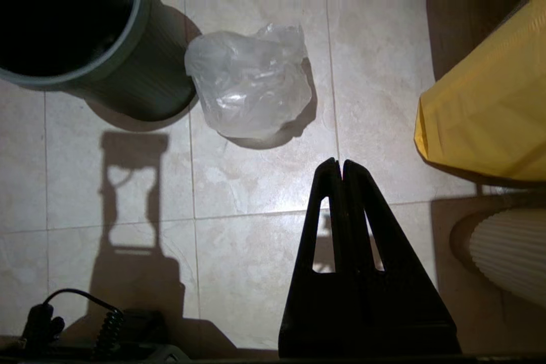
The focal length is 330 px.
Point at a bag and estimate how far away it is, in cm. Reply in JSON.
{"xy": [244, 69], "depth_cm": 47.6}
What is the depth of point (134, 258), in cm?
66.6
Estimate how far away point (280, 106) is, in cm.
49.8
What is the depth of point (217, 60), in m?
0.493
